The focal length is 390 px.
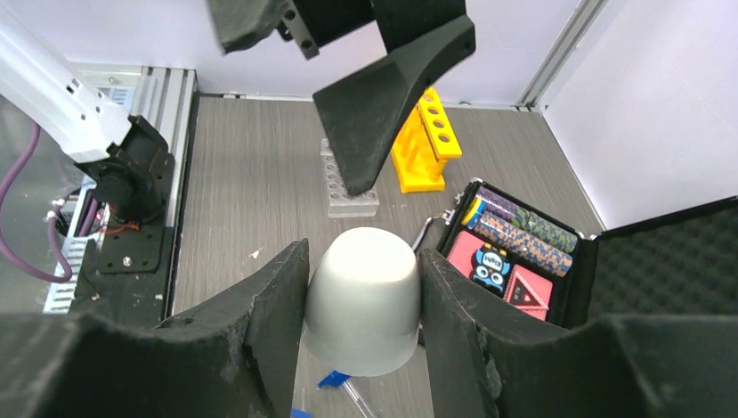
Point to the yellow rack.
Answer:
(424, 143)

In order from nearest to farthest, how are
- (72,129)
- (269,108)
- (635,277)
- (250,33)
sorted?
(250,33)
(72,129)
(635,277)
(269,108)

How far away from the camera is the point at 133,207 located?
0.484 meters

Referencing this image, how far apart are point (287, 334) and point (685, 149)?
688 mm

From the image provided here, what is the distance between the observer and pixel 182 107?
2.170ft

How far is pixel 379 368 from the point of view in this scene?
130mm

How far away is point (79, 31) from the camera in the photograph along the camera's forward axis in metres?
0.634

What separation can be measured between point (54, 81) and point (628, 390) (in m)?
0.471

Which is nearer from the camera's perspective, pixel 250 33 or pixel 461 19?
pixel 250 33

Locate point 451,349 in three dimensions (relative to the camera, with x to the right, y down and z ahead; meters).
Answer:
(0.019, 0.033, 0.089)

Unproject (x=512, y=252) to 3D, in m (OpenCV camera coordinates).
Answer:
(0.221, 0.067, 0.591)

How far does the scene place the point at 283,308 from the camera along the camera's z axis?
0.103 metres

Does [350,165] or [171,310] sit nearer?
[350,165]

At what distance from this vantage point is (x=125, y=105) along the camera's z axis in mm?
642

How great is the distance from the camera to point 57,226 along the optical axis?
506 mm

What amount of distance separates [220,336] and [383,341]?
0.072 meters

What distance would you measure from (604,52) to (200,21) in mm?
723

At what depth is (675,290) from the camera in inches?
18.08

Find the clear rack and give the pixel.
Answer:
(352,209)
